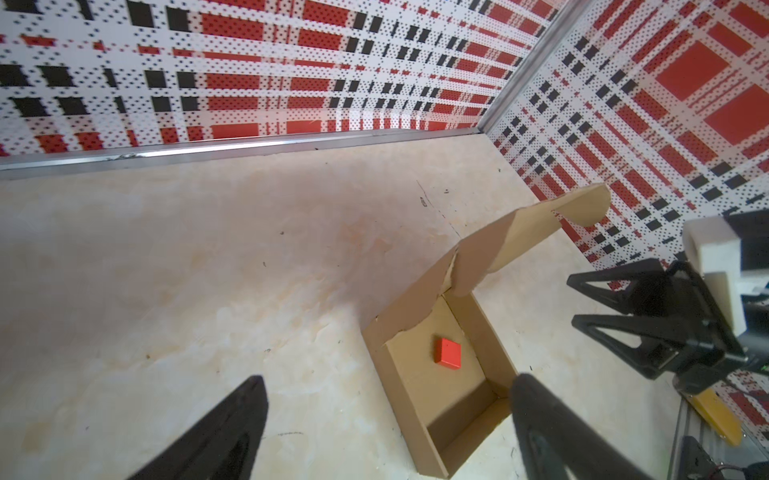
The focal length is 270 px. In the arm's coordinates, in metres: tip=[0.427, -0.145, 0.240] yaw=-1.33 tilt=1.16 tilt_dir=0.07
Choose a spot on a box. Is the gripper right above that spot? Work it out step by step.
Box: pixel (449, 405)
Where the gripper would land: (299, 438)
Offset right in the picture ~ 0.176 m
Offset up in the picture ~ 0.035 m
Picture right, in the arm's axes = (cos(yaw), sin(yaw)) = (cos(-1.33), sin(-1.33)) = (0.238, -0.971)
Picture up, in the arm's axes = (-sin(yaw), cos(yaw)) = (0.971, 0.238)
Move = offset right * picture right + offset up * picture up = 0.176 * (0.238, -0.971) + 0.035 * (0.971, 0.238) = (0.076, -0.163) m
Goal = tip + move = (0.427, -0.145) + (0.076, -0.163) = (0.503, -0.308) m
Length of the move = sqrt(0.076**2 + (-0.163)**2) = 0.180 m
Lined up (within 0.02 m)? 0.180 >= 0.02, so no
